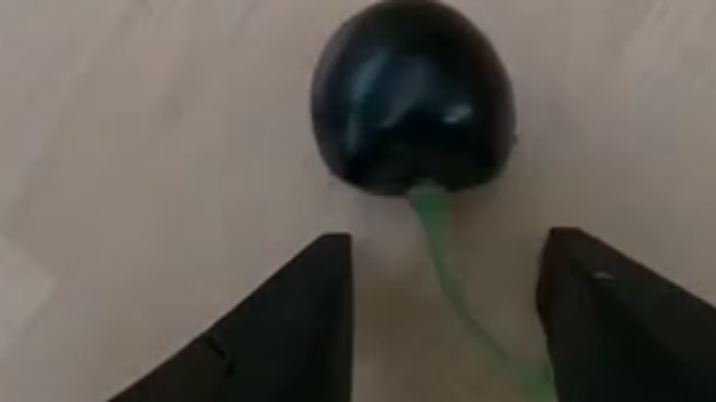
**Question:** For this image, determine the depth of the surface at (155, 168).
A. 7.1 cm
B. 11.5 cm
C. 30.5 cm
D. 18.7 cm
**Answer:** B

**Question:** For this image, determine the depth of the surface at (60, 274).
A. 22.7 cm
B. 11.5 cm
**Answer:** B

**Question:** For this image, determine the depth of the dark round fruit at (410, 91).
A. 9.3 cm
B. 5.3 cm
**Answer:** A

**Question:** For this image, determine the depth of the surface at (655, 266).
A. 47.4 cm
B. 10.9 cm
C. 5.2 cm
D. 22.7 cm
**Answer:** B

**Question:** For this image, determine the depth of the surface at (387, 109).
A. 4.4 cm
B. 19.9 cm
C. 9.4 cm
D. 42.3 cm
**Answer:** C

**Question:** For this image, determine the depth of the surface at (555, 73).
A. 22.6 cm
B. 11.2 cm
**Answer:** B

